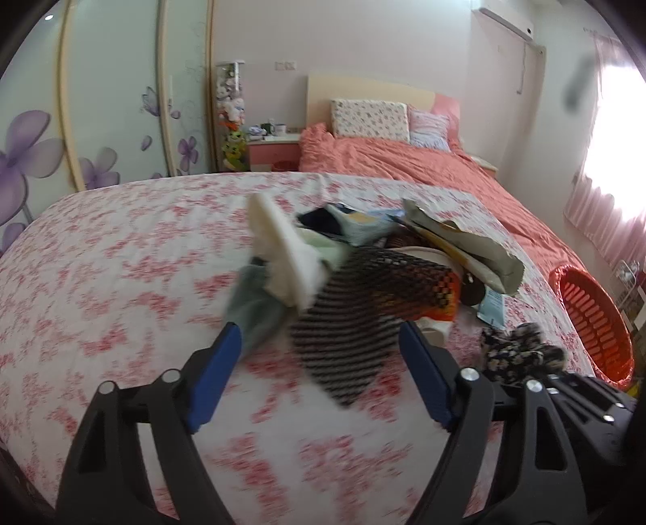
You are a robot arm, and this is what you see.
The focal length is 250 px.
* **true distance the spot at (397, 160) to the spot at (230, 290):** 153.9 centimetres.
* **camera range to the spot at (264, 448):** 12.0 centimetres.
* **direct distance the spot at (208, 287)–the spot at (441, 135):** 238.7 centimetres.
* **est. distance the spot at (386, 349) to the spot at (505, 296):** 18.7 centimetres.
* **viewer distance to the spot at (386, 349):** 16.2 centimetres.
* **distance from camera to the spot at (230, 290):** 21.8 centimetres.
* **nearer the camera, the spot at (505, 296) or the spot at (397, 160):** The spot at (505, 296).
